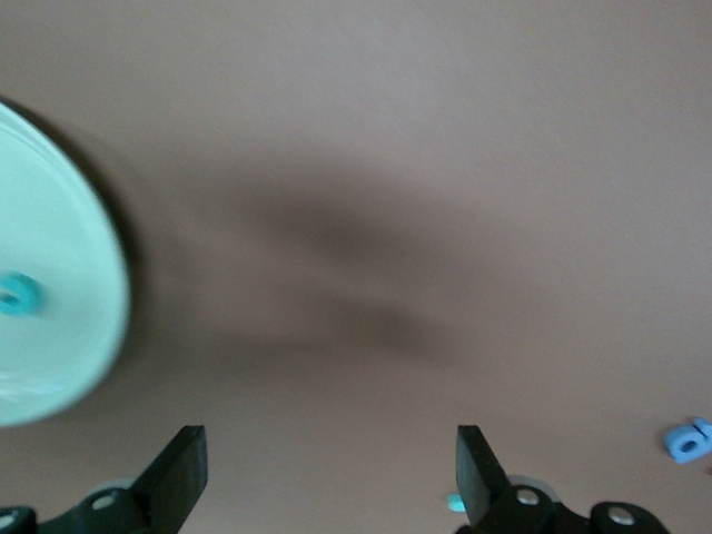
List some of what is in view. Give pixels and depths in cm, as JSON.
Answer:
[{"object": "green plate", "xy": [50, 300], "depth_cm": 25.1}]

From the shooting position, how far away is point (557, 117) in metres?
0.232

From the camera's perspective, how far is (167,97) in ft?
0.733

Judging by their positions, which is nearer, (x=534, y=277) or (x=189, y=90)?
(x=189, y=90)

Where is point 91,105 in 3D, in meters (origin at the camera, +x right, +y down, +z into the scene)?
(-0.140, -0.087, 0.224)

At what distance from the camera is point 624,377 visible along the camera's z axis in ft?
0.941

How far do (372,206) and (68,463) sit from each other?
27.6 centimetres

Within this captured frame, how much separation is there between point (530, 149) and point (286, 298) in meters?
0.164

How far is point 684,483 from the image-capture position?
0.318m

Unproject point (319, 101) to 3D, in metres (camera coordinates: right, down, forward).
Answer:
(-0.021, -0.090, 0.227)

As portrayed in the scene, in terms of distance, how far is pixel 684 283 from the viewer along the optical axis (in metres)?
0.266

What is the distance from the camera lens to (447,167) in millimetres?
239

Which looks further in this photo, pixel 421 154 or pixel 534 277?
pixel 534 277

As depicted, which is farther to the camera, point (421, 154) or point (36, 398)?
point (36, 398)

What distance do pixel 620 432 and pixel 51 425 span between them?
391mm

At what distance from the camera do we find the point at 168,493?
0.397 feet

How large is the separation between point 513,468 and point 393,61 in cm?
28.2

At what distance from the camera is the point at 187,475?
13.3 centimetres
